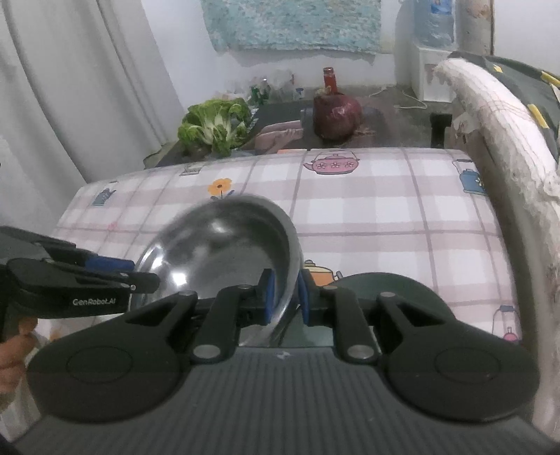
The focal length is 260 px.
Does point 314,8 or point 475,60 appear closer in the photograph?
point 475,60

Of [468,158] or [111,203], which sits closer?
[468,158]

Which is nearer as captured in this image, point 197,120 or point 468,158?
point 468,158

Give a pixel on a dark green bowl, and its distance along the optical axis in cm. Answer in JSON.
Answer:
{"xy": [385, 284], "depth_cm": 15.2}

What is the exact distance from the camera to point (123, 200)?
0.41 metres

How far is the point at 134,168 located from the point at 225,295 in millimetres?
1683

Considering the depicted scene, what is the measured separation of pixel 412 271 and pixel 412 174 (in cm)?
14.1

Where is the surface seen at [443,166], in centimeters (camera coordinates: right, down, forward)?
(21.3, -6.3, 29.7)

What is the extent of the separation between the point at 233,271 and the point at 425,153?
305mm

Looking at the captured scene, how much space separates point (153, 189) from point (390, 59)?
1.76 m

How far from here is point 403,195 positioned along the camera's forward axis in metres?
0.28

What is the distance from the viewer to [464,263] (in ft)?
0.66

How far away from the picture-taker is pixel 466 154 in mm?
309

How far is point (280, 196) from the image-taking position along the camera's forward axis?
321 millimetres

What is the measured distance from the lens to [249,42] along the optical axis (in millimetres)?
1566

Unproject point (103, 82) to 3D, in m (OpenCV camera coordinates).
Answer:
(-1.073, -0.784, 1.133)

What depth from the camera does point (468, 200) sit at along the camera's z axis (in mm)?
251

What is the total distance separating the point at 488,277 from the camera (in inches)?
7.32
